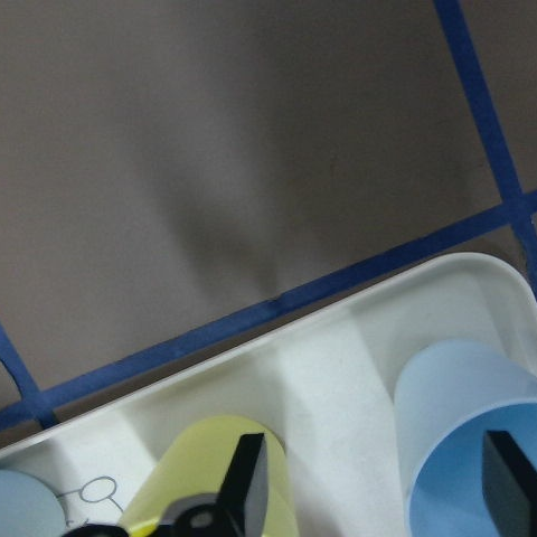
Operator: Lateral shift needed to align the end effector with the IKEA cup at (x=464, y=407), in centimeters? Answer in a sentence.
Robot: The left-right offset of the IKEA cup at (x=464, y=407) with respect to the end effector is 3.0 centimeters to the right.
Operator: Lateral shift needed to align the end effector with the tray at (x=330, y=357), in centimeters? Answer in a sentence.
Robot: The left-right offset of the tray at (x=330, y=357) with respect to the end effector is 1.4 centimeters to the left.
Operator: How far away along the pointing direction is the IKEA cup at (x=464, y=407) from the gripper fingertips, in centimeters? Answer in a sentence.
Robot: The axial distance from the jaws to the IKEA cup at (x=464, y=407) is 1.0 centimeters.
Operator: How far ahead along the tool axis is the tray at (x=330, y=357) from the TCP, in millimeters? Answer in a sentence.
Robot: Measured along the approach axis, the fingertips are short of the tray at (x=330, y=357) by 85 millimeters.
